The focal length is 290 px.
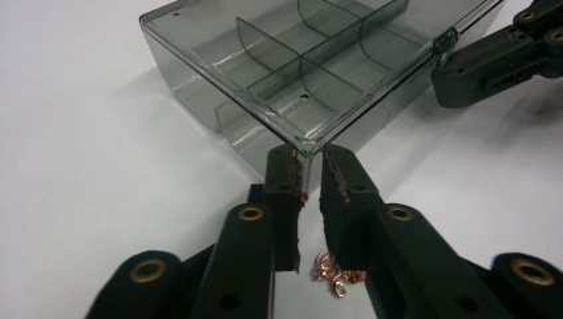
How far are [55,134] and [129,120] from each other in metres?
0.042

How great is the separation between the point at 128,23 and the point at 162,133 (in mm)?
124

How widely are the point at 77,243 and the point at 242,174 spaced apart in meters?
0.083

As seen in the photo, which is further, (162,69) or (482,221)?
(162,69)

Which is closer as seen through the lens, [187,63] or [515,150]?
[187,63]

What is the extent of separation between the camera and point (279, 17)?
22.2 centimetres

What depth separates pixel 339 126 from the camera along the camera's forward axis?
100 millimetres

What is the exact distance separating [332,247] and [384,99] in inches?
2.85

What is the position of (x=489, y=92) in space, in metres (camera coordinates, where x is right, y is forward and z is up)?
(0.103, 0.142, 0.034)

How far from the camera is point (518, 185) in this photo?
6.12 inches

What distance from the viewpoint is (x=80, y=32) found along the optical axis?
0.726ft

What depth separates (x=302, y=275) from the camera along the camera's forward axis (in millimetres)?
127

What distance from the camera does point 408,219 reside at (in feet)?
0.217

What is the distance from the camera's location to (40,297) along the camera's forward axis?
0.395 ft

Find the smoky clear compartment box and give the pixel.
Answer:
[312, 73]

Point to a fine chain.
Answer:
(329, 271)

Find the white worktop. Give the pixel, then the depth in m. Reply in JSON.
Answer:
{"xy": [93, 173], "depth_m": 0.153}

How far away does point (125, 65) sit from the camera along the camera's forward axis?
201 mm

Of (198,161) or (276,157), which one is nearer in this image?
(276,157)

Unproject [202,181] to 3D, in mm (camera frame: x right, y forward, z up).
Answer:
(-42, 152, -11)
